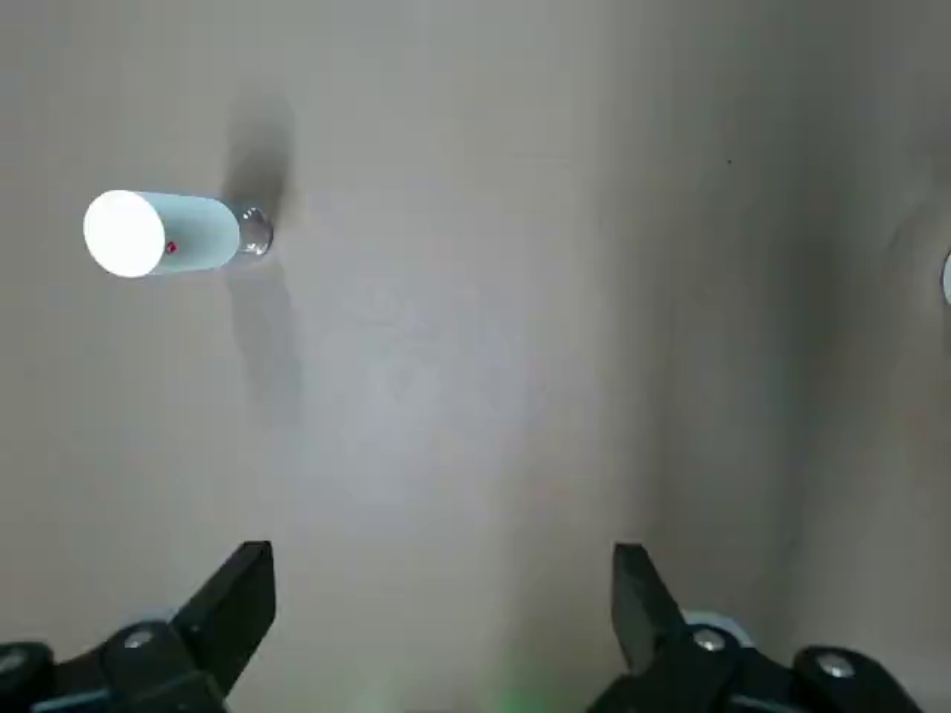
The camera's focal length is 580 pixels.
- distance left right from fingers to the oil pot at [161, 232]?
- Roughly 214 millimetres to the left for the oil pot at [161, 232].
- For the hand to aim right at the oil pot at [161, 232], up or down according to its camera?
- Needs to go up.
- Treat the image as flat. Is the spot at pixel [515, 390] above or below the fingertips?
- In the image, the spot at pixel [515, 390] is above the fingertips.
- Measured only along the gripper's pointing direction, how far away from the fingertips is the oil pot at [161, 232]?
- About 250 millimetres, forward only.
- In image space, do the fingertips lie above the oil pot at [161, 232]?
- No.
